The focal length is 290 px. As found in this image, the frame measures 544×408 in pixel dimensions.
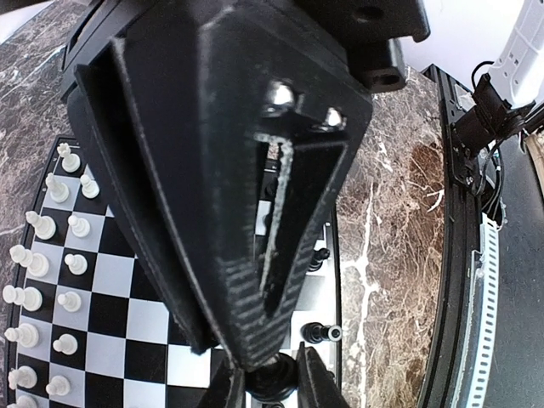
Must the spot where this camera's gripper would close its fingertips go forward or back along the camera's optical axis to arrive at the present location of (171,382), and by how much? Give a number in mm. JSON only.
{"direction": "forward", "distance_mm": 88}

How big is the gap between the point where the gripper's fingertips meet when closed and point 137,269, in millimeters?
154

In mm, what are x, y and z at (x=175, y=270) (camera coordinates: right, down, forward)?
(-21, 15, 65)

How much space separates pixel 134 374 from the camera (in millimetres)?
176

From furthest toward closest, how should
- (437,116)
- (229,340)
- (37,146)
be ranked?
(437,116) > (37,146) > (229,340)

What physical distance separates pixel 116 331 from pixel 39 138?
8.56 inches

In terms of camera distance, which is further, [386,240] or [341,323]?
[386,240]

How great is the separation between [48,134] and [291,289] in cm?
30.8

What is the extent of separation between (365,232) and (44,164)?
0.339 m

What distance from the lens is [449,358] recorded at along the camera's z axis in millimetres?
255

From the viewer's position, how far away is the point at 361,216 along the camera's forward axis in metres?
0.299

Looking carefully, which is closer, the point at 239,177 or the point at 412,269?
the point at 239,177

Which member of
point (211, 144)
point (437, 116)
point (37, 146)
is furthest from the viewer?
point (437, 116)

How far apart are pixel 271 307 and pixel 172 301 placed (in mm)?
25

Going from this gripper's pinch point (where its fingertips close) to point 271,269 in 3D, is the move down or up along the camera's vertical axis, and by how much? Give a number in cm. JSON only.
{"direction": "up", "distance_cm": 3.7}

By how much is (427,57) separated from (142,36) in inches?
26.20

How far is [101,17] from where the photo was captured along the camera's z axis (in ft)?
0.168

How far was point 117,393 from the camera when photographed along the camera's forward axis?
0.545 ft

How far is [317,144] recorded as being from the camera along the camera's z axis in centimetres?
7.7

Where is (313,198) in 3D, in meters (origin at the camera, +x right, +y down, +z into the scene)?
(0.013, -0.002, 0.076)

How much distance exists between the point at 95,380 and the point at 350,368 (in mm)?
216

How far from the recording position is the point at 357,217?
0.975 ft

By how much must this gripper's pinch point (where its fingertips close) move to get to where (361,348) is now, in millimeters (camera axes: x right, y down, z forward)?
(89, 80, 149)

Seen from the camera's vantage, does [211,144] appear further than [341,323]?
No

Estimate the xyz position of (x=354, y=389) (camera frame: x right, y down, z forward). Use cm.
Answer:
(8.2, 17.0, 22.3)

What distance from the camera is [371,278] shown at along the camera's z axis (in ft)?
0.894

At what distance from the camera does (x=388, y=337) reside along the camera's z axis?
251 mm
